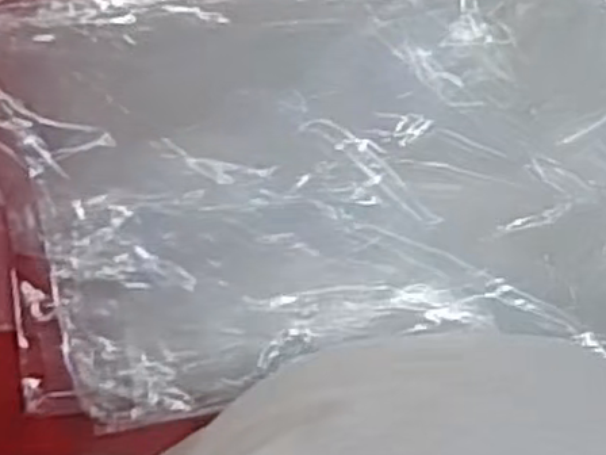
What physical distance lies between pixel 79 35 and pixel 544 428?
33.1 centimetres

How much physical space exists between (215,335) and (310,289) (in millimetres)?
59

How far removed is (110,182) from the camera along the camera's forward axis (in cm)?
53.2

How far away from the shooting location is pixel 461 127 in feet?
1.649

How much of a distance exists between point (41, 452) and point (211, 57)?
24.6 cm

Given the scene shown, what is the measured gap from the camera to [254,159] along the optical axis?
527 mm

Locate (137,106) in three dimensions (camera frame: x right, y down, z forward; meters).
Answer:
(-0.090, -0.068, 0.518)

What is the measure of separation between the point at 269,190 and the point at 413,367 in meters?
0.178

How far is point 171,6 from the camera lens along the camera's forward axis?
50.4 centimetres

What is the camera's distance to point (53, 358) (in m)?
0.538

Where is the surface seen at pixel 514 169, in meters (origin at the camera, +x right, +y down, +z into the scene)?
(0.120, -0.032, 0.496)

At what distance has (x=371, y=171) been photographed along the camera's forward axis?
0.524 meters

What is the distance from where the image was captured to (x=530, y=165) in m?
0.492

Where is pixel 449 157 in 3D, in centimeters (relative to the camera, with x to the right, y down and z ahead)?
(8.4, -4.0, 50.5)

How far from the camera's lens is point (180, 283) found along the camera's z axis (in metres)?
0.533

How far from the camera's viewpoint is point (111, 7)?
50.1 cm

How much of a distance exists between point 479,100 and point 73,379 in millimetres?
273

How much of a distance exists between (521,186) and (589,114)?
5.5cm
